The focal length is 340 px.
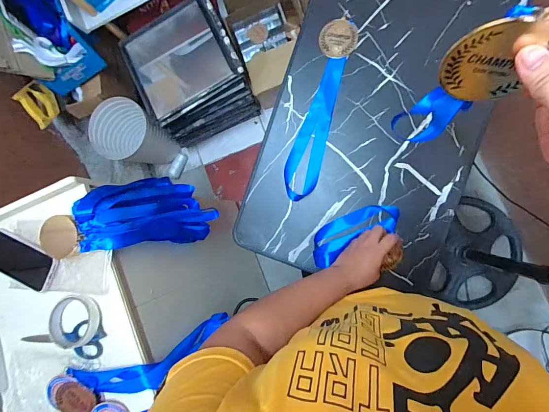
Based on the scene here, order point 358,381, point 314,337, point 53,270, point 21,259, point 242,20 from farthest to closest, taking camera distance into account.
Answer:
point 242,20 → point 21,259 → point 53,270 → point 314,337 → point 358,381

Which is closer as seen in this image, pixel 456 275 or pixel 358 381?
pixel 358 381

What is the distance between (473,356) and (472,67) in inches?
8.85

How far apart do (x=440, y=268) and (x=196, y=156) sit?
1.104 metres

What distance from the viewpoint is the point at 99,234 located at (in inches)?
24.21

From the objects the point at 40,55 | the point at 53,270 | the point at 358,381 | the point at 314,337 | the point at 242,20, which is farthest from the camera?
the point at 242,20

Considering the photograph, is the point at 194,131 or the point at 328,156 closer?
the point at 328,156

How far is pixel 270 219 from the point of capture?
2.319 feet

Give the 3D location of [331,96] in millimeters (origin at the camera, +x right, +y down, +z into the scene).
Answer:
(114, -218, 676)

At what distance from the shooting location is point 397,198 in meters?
0.653

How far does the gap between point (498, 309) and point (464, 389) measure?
1.305 m

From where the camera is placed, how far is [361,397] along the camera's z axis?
249mm

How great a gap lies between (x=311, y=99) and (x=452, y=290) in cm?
99.4

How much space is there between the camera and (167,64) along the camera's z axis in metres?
1.573

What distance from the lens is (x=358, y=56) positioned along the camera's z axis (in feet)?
2.187

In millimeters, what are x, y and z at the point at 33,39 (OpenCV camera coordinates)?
(-794, -550, 1164)

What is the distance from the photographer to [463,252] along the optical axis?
48.81 inches

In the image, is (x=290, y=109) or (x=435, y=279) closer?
(x=290, y=109)

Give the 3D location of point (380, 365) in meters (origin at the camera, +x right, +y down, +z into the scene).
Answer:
(0.088, 0.131, 0.278)

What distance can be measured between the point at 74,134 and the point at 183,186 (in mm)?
773

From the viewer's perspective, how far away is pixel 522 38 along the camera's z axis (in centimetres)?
21.7

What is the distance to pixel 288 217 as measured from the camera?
2.268ft

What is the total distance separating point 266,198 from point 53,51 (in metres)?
1.024
